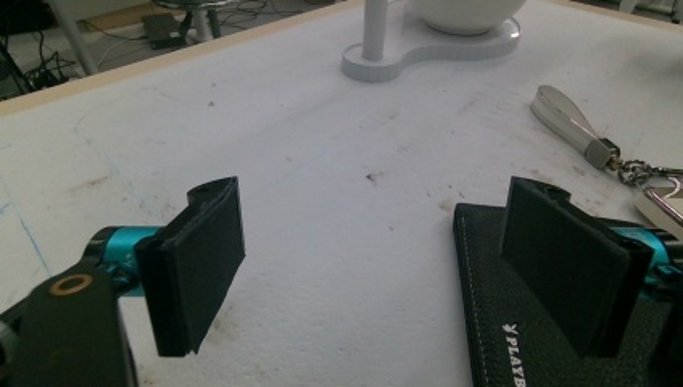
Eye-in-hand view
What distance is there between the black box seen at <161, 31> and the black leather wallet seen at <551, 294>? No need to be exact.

around 226cm

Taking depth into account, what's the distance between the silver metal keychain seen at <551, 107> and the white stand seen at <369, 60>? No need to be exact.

around 16cm

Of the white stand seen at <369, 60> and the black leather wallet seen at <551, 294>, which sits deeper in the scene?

the white stand

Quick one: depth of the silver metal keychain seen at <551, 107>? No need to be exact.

around 27cm

